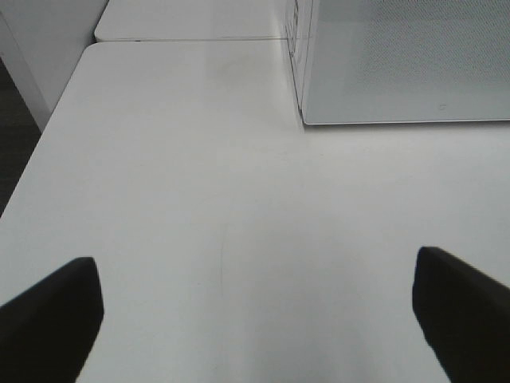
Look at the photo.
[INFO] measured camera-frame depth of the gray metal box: 45.1 cm
